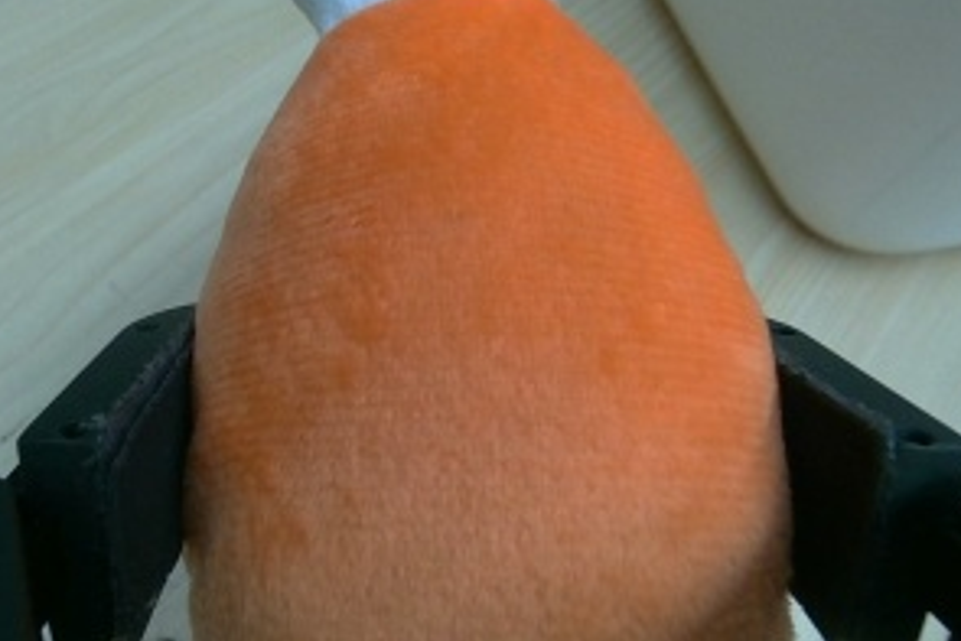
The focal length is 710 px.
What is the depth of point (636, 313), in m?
0.07
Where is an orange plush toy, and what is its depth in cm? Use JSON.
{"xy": [490, 496], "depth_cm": 6.2}
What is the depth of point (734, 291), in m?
0.07
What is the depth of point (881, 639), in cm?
6.9
